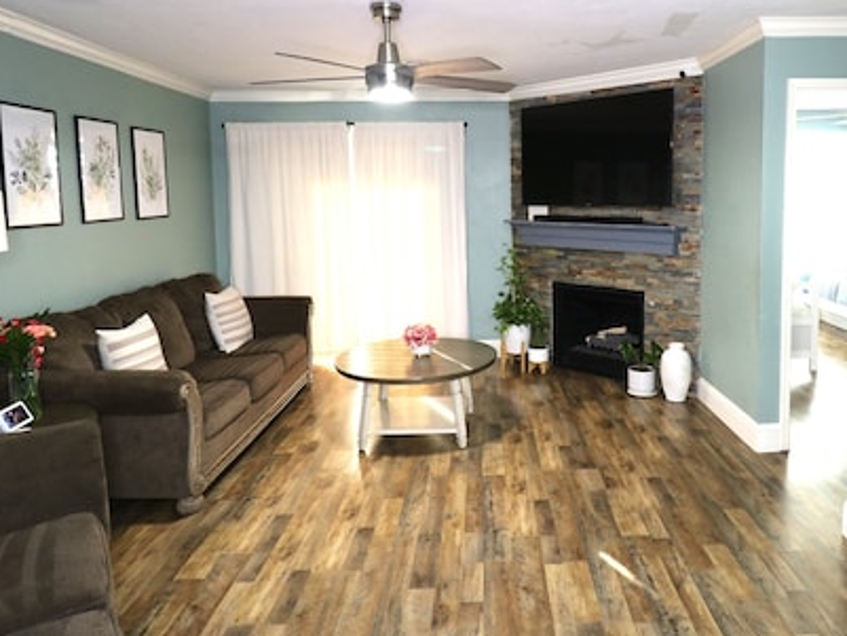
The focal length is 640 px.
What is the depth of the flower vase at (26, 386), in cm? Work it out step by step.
Edges: (33, 359), (36, 422)
Physical span ≈ 27.5 cm
Span in pixels = sqrt((36 - 33)^2 + (422 - 359)^2) = 63 px
Depth = focal length * physical span / span in pixels = 640 * 27.5 / 63 = 279.4 cm
